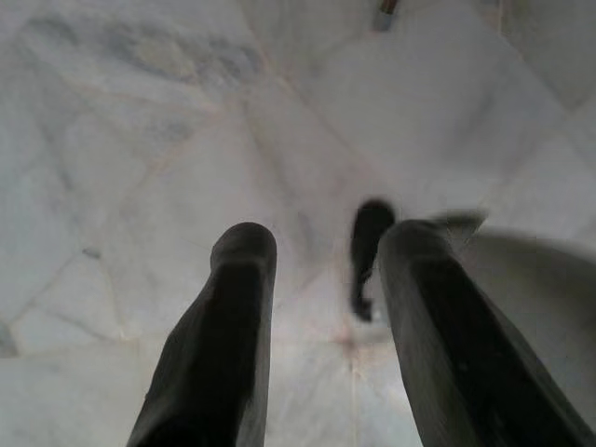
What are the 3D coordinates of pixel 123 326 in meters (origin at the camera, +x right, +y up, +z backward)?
(-0.301, -0.175, -0.640)

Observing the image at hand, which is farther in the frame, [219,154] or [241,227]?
[219,154]

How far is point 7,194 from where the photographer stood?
62.9 cm

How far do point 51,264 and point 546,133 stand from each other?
0.827 metres

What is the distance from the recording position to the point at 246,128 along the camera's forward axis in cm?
60.0

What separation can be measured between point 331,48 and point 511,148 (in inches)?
12.56

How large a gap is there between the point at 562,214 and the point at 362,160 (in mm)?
328

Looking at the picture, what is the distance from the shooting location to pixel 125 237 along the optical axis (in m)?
0.626

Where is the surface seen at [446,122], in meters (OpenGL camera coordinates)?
(0.223, 0.155, -0.589)

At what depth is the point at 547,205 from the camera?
598mm

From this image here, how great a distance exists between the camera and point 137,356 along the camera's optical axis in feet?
2.110

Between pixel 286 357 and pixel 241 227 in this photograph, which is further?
pixel 286 357

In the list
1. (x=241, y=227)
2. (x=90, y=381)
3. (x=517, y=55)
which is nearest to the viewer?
(x=241, y=227)

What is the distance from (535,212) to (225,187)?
1.617 ft

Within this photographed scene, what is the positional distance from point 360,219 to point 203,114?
29.9 centimetres

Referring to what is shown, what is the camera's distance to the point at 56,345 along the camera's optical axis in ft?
2.125

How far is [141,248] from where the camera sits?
2.055 ft

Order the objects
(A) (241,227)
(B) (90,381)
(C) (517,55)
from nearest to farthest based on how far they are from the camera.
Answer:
1. (A) (241,227)
2. (C) (517,55)
3. (B) (90,381)

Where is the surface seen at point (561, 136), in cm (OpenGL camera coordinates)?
(40.2, 13.4, -59.0)

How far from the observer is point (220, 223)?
618 mm

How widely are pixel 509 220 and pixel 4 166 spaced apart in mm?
825

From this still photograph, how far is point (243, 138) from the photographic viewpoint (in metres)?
0.602
